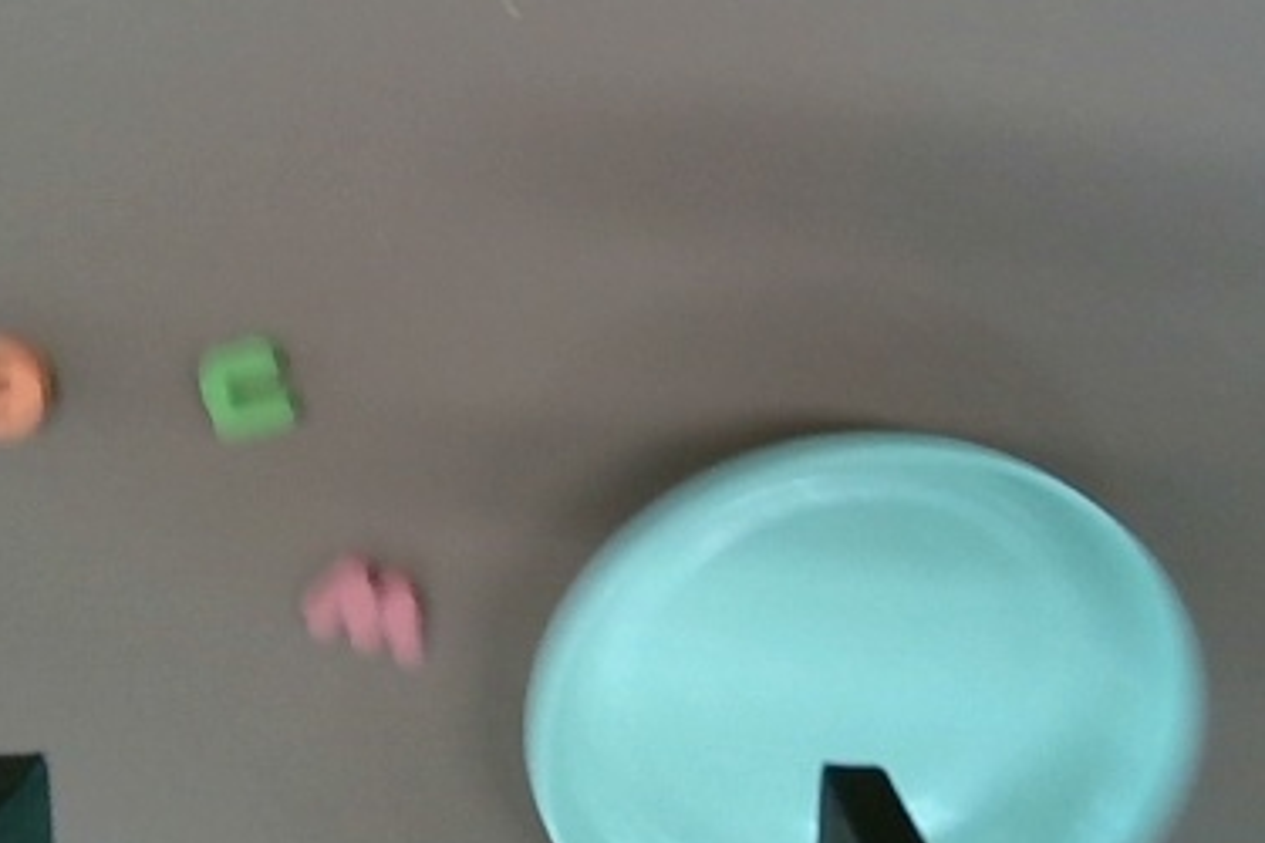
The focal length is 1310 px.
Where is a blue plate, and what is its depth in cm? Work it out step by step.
Pixel: (915, 608)
Opposite edges: (536, 801), (1180, 610)
Apparent size = sqrt((1180 - 536)^2 + (801 - 610)^2) = 672 px
Actual size: about 19.6 cm
Depth = focal length * actual size / apparent size = 1310 * 19.6 / 672 = 38.2 cm
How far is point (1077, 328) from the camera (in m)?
0.37
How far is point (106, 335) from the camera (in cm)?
37.5
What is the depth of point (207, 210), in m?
0.36
